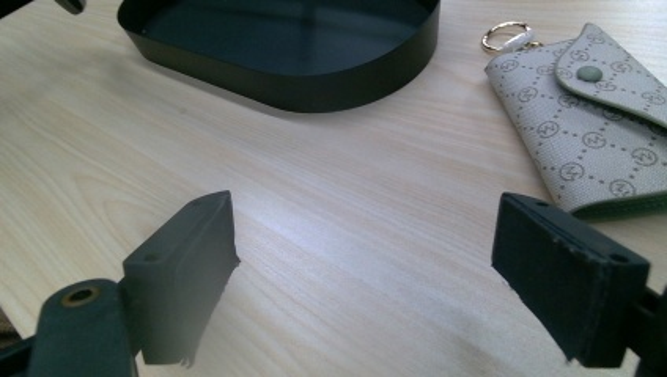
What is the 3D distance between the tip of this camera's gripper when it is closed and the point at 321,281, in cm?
5.4

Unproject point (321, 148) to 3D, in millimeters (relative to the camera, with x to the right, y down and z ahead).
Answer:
(-6, -24, 199)

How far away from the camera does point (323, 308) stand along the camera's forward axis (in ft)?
0.478

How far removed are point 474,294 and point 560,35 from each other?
0.611ft

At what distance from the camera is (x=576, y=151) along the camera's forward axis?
0.473 feet

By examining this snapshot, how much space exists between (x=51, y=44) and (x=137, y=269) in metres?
0.426

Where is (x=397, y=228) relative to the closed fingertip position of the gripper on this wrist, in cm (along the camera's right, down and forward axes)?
(2.2, 1.0, 4.8)

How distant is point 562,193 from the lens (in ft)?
0.461

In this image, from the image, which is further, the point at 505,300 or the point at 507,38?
the point at 507,38

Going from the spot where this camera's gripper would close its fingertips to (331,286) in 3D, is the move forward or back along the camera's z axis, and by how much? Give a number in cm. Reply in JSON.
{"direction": "forward", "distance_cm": 3.8}

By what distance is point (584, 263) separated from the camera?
2.55 inches

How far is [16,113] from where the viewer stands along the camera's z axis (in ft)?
0.944

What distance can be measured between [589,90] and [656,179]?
0.153 feet

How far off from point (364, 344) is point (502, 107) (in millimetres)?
148

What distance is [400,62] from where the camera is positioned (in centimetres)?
20.1

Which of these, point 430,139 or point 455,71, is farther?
point 455,71

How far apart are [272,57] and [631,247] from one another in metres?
0.241

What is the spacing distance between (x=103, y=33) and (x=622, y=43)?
0.443 meters

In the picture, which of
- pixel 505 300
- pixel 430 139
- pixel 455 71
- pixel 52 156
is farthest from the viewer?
pixel 52 156

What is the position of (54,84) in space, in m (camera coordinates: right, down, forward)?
(-0.251, -0.095, 0.306)

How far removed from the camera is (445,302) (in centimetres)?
13.8

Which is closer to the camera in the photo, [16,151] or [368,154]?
[368,154]

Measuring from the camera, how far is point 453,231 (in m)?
0.155

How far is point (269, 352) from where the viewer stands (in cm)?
13.9

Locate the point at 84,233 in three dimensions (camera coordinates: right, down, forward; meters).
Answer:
(-0.143, 0.025, 0.195)

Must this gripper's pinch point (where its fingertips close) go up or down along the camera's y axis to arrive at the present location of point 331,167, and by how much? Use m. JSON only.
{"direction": "up", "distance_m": 0.020}

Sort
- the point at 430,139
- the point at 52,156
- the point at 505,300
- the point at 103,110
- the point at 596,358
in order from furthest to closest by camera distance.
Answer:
the point at 103,110, the point at 52,156, the point at 430,139, the point at 505,300, the point at 596,358
